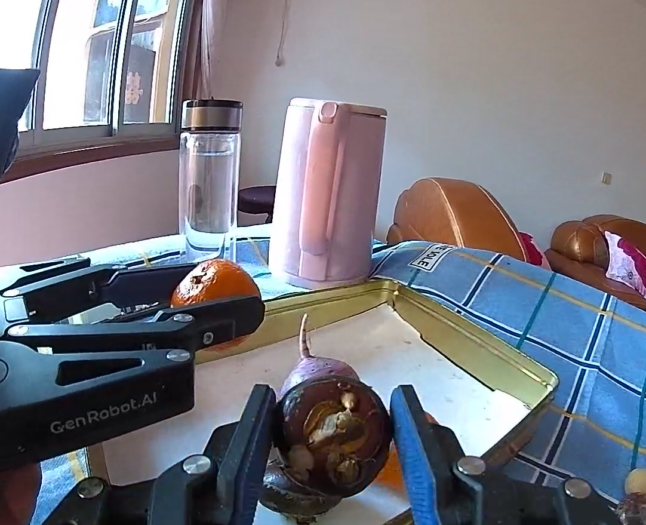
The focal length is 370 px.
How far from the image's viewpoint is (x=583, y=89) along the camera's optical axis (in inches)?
78.33

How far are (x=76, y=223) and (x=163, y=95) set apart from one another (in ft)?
3.694

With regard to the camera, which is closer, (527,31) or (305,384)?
(305,384)

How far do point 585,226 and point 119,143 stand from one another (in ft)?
9.346

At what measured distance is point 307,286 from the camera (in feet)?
1.463

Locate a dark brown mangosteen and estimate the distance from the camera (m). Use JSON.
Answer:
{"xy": [335, 436], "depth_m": 0.098}

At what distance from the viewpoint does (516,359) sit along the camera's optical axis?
246 mm

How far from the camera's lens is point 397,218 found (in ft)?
6.893

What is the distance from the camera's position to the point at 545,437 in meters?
0.222

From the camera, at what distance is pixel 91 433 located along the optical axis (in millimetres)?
75

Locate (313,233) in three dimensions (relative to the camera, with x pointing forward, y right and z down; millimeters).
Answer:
(374, -9, -29)

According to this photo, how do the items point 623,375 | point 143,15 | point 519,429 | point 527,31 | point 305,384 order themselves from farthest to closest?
point 527,31 > point 143,15 > point 623,375 > point 519,429 > point 305,384

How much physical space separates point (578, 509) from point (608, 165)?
3.078 m

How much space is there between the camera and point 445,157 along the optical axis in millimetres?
2342

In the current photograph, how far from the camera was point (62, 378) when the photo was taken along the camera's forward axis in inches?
3.01

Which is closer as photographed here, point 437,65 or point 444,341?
point 444,341

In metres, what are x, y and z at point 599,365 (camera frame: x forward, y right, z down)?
(0.283, 0.280, 0.097)

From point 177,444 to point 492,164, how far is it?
101.81 inches
